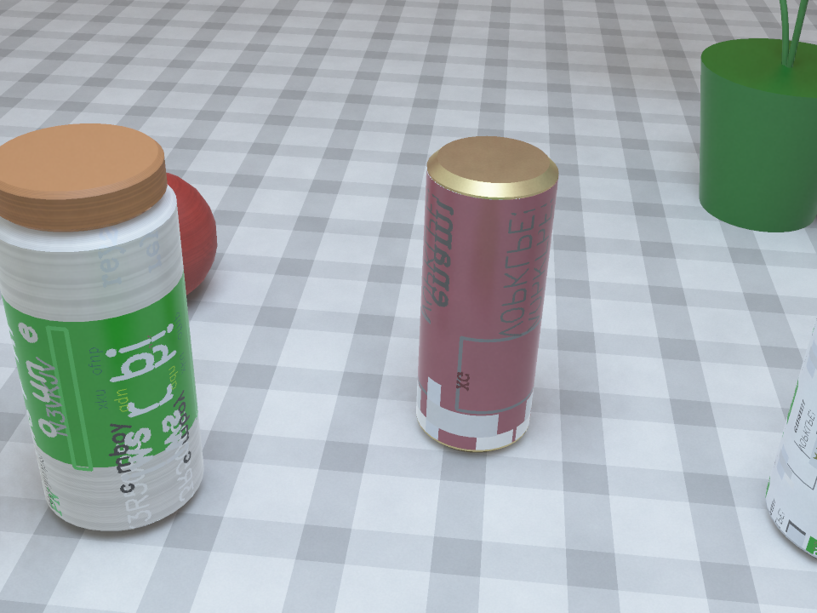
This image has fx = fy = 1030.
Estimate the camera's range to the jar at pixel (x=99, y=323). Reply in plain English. Relative to the camera, the jar at pixel (x=99, y=323) sits at a depth of 357 millimeters.
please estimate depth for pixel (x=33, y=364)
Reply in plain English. Looking through the camera, pixel (x=33, y=364) is about 371 millimeters away.
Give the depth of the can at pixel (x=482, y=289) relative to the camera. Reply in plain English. From the lens, the can at pixel (x=482, y=289) is about 413 millimeters away.
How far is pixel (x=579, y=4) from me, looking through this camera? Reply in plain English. Pixel (x=579, y=4) has a depth from the camera of 1062 millimeters.
